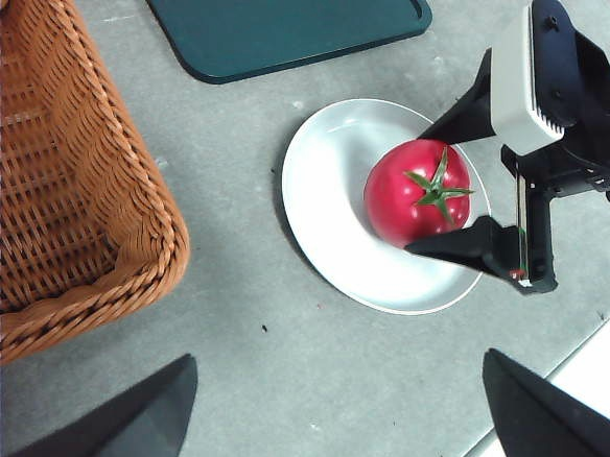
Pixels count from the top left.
> How big is the sideways gap from the hand to the tomato at <418, 194>, and which way (metres)?
0.053 m right
> would 0.1 m of forward travel leave the gripper short of the white plate at <324, 188>
yep
> Left or right of the gripper: the white plate at <324, 188>?
left
